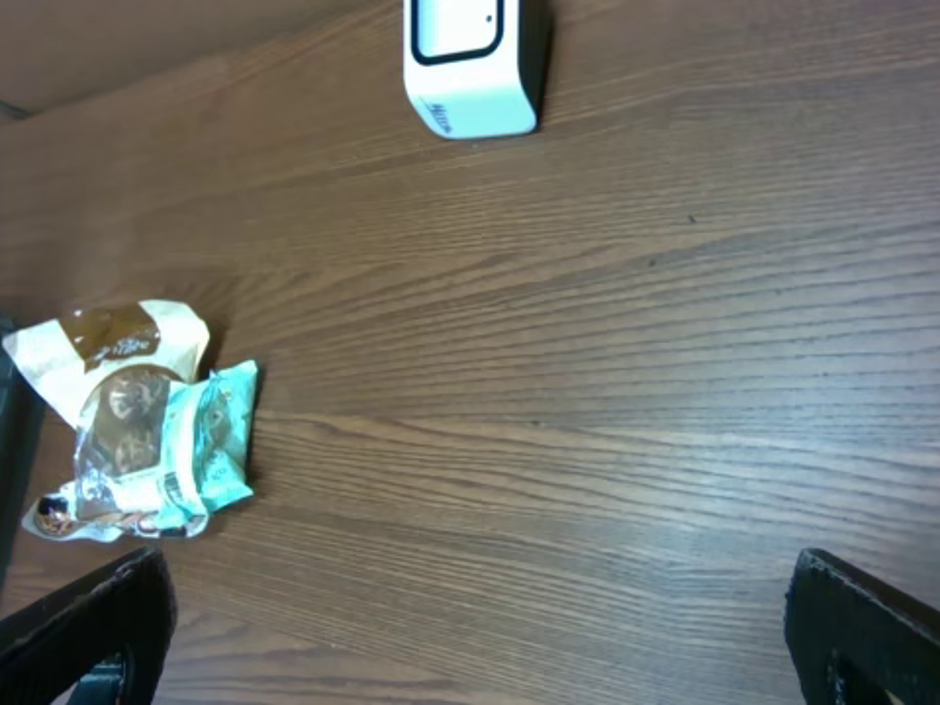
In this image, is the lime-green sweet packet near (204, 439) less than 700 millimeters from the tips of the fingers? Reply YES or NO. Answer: YES
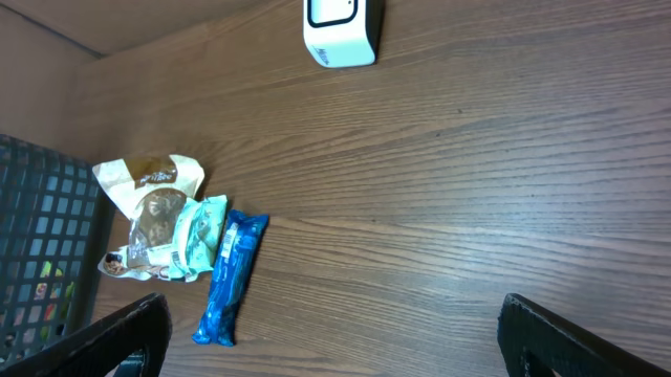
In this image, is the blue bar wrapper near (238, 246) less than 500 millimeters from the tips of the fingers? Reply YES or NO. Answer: YES
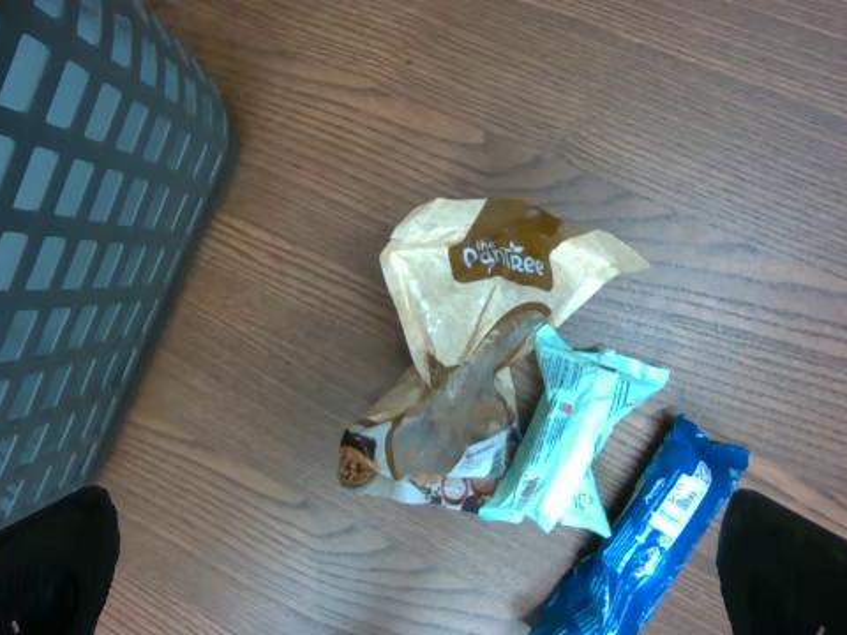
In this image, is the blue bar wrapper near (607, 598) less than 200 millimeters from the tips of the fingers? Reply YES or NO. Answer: NO
